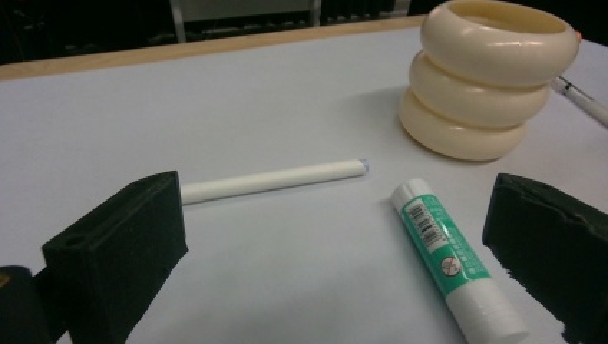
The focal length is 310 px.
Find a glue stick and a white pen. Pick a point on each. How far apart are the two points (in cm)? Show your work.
Glue stick: at (491, 324), depth ≈ 14.4 cm
White pen: at (562, 86), depth ≈ 35.1 cm
Difference across the image ≈ 26.7 cm
Depth difference = 35.1 − 14.4 = 20.7 cm
Straight-line distance = √(difference across the image² + depth difference²) = √(26.7² + 20.7²) = 33.8 cm
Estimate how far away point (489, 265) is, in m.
0.18
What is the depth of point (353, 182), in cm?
23.0
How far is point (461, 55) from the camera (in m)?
0.20
